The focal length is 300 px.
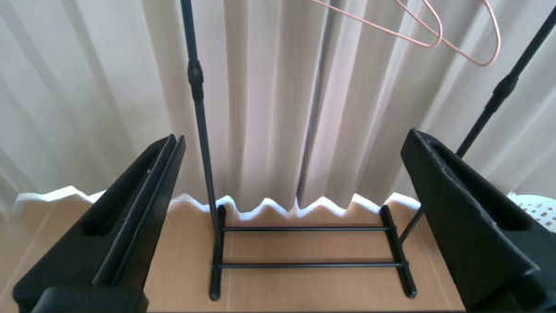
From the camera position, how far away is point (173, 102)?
3.200 ft

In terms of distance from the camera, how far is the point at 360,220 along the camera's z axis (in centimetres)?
142.1

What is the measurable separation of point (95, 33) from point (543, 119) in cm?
147.4

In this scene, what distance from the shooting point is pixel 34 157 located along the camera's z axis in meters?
1.171

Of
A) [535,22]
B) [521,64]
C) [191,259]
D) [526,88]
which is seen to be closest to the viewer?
[521,64]

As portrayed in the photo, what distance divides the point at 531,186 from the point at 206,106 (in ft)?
4.977

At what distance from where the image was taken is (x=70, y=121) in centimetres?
102.7

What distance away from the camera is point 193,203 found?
1.426 m

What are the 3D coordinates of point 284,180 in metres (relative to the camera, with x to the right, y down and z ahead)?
(0.025, 0.097, 1.269)

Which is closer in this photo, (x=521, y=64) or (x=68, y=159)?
(x=521, y=64)

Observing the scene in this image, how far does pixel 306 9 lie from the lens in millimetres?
771

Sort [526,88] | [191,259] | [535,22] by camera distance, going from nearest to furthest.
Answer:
1. [535,22]
2. [526,88]
3. [191,259]

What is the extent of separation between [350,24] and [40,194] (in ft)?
4.891

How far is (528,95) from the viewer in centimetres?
103.8

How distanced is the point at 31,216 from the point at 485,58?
187.7cm

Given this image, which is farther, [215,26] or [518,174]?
[518,174]

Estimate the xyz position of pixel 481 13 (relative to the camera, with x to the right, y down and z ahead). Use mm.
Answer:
(524, -370, 792)

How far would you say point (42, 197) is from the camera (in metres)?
1.367

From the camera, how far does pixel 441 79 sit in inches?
37.04

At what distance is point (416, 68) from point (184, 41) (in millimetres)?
698

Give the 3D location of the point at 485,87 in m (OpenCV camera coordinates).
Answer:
(0.678, -0.227, 1.004)

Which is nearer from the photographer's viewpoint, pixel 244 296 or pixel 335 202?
pixel 244 296

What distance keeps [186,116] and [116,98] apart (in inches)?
8.72
